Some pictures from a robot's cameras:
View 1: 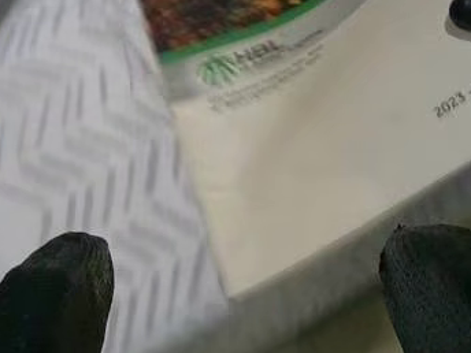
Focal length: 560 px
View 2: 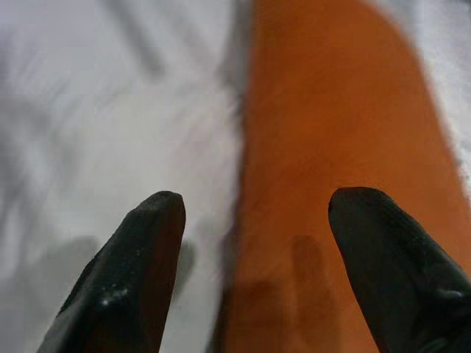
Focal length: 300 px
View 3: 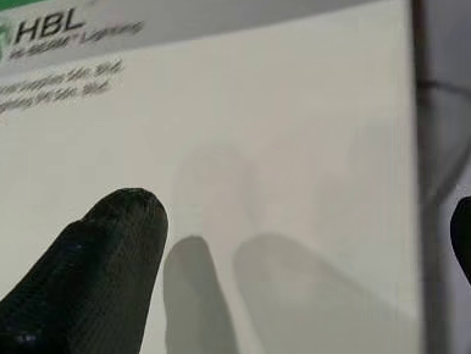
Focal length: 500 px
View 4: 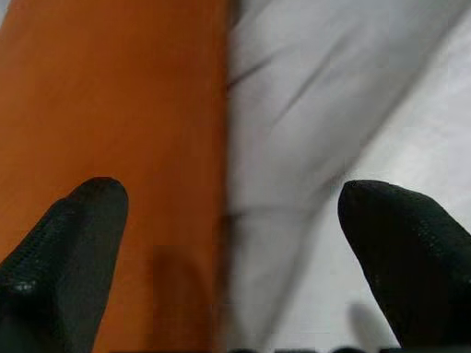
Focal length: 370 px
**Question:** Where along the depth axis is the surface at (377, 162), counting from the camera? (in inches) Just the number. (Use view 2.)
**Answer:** 7.6

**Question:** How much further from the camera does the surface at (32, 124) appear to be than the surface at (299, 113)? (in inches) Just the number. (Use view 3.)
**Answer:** 1.5

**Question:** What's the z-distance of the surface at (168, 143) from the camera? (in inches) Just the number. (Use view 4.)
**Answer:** 6.7

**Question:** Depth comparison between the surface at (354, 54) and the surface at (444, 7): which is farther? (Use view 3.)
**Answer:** surface at (444, 7)

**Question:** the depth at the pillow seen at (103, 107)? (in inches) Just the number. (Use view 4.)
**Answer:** 6.6

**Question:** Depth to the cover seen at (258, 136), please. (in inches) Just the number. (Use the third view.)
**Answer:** 5.4

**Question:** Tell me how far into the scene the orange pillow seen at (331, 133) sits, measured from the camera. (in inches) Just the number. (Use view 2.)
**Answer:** 8.0

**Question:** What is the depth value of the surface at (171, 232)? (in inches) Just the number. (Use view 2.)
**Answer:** 3.3

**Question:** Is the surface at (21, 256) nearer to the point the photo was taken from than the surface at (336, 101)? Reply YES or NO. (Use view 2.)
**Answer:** YES.

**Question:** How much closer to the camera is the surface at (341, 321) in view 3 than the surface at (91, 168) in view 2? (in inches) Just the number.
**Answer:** 1.9

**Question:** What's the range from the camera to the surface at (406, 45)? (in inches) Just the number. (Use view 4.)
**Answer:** 9.1

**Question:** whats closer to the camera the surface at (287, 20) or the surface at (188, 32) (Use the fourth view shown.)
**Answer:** surface at (188, 32)

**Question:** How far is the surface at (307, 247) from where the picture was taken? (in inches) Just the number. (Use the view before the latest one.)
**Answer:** 4.7

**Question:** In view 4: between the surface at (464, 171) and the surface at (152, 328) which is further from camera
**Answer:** surface at (464, 171)

